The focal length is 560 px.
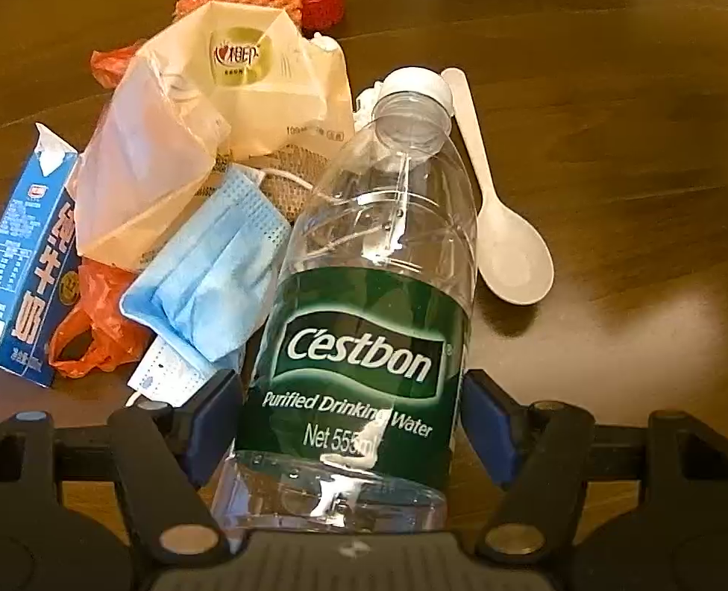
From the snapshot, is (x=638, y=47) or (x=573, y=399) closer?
(x=573, y=399)

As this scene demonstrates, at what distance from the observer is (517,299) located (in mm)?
235

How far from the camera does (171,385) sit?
9.37 inches

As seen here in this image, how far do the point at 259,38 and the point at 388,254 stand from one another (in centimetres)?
11.1

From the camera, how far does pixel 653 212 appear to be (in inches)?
10.29

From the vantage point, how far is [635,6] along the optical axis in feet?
1.032

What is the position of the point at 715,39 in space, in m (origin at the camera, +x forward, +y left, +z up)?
(0.297, -0.243, 0.169)

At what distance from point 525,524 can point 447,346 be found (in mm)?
72

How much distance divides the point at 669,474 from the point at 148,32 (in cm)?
42.6

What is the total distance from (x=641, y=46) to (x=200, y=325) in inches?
12.19

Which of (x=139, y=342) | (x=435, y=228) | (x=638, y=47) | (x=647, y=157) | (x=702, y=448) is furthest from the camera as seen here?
(x=638, y=47)

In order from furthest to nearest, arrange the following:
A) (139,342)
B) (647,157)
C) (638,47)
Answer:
(638,47), (647,157), (139,342)

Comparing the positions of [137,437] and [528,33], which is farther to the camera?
[528,33]

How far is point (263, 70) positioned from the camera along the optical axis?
197 mm

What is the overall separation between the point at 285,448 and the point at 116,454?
0.047 meters

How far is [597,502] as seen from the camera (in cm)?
21.1

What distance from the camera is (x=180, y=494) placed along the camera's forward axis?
0.236 ft

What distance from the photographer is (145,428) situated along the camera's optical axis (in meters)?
0.091

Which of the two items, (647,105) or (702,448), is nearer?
(702,448)

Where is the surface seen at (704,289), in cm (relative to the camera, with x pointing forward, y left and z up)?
(24.3, -17.1, 0.0)

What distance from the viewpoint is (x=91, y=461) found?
0.086 meters

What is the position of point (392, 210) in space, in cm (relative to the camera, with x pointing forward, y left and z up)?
(14.9, -0.8, 2.3)

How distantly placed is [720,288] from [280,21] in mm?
241
